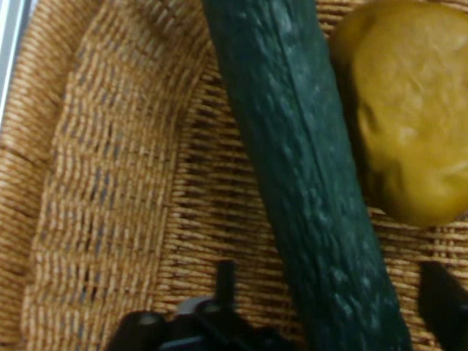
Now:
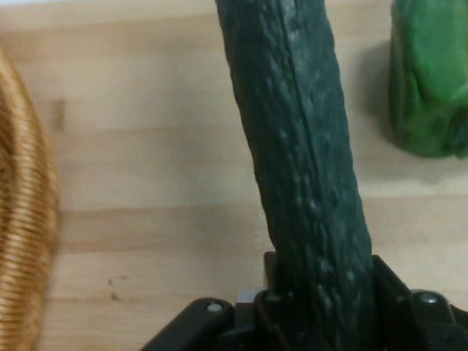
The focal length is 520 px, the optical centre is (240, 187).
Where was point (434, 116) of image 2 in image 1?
out of view
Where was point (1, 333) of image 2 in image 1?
out of view
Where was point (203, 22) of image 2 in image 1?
out of view
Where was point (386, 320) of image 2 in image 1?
moved
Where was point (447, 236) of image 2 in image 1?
out of view
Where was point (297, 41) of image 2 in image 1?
moved
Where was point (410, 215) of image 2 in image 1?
out of view
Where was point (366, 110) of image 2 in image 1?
out of view
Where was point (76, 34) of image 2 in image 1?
out of view
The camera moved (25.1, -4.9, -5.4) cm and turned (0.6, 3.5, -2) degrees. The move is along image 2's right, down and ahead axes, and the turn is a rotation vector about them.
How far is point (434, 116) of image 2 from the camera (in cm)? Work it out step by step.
Same point in image 1: out of view, so can't triangulate
Depth: about 22.8 cm
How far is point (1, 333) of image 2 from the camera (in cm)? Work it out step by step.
Same point in image 1: out of view, so can't triangulate
Depth: about 22.1 cm
